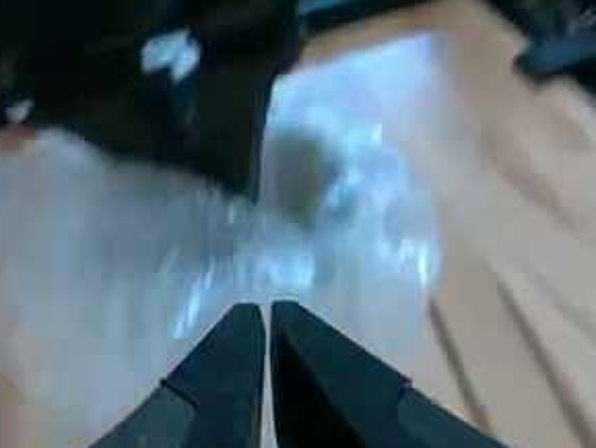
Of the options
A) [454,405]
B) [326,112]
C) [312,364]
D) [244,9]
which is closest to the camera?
[312,364]

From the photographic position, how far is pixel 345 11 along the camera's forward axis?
0.486m

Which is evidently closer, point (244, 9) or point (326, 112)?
point (244, 9)

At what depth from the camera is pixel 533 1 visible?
471 mm

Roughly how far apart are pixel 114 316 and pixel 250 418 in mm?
264

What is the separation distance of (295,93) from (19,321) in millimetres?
222

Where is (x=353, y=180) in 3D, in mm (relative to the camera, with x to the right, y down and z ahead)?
(28, -23, 367)

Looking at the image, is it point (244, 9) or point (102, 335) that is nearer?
point (244, 9)

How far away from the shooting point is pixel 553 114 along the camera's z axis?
384mm

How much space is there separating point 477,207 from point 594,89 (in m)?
0.116

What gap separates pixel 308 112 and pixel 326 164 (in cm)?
5.3

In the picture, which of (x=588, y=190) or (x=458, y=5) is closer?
(x=588, y=190)

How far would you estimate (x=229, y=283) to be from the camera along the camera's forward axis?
32.4 centimetres

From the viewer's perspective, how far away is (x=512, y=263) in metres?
0.313

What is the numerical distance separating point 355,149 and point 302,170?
1.29 inches

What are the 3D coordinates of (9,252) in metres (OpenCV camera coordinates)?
(-0.163, 0.016, 0.359)

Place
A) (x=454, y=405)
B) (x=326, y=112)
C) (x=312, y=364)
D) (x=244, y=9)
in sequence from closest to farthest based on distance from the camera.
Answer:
(x=312, y=364), (x=244, y=9), (x=454, y=405), (x=326, y=112)

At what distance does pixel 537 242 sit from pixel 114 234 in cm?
21.2

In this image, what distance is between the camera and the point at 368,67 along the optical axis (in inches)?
17.54

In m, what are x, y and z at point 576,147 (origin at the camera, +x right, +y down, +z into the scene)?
(0.140, -0.039, 0.362)

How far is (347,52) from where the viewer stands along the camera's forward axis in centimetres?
46.2

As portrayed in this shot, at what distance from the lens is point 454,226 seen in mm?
333

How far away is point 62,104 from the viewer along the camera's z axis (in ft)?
0.542
